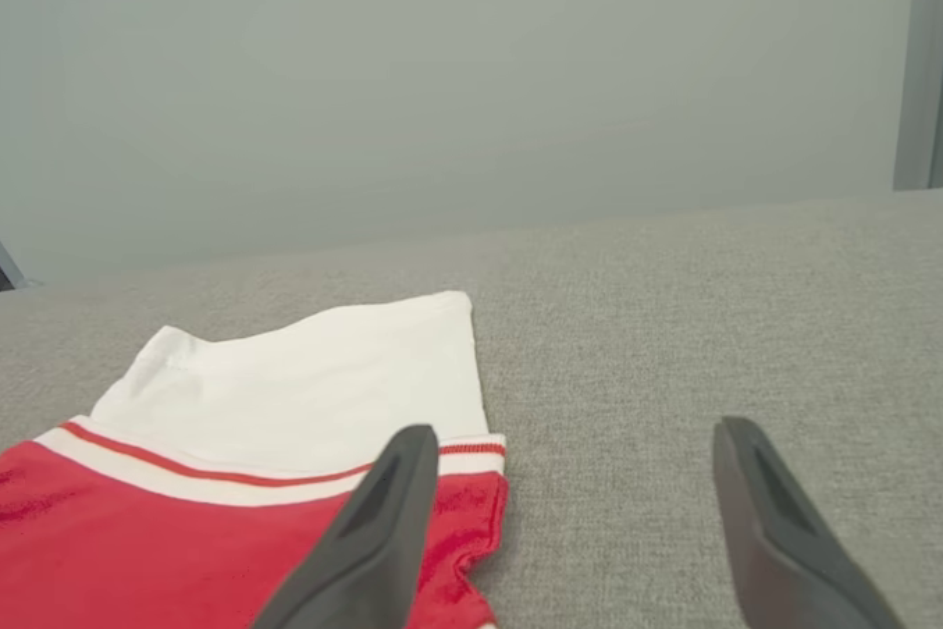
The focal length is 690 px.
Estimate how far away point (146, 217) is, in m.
0.694
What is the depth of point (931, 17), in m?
0.503
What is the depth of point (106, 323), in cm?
35.3
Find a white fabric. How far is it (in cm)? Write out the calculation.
Position in the image: (284, 400)
Endpoints: (92, 419), (476, 370)
Size in pixels = √((476 - 92)² + (419 - 370)²) = 387 px
True size ≈ 14.1 cm
Depth = focal length · true size / size in pixels = 690 · 14.1 / 387 = 25.1 cm
